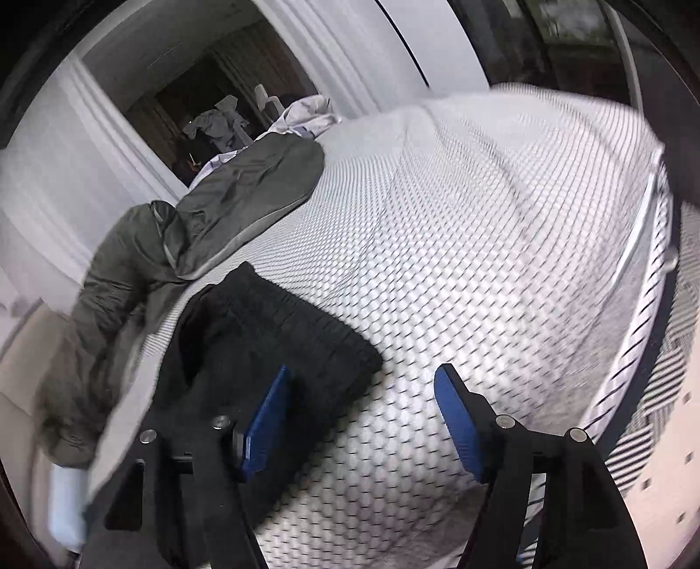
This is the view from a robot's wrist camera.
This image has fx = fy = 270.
The estimated depth of pixel column 222, row 259 from the camera is sixty centimetres.
The camera is separated from pixel column 370, row 90 by one hundred fifty centimetres.
Of pixel column 341, row 247 and pixel column 427, row 299, the one in front from the camera's view is pixel column 427, row 299.
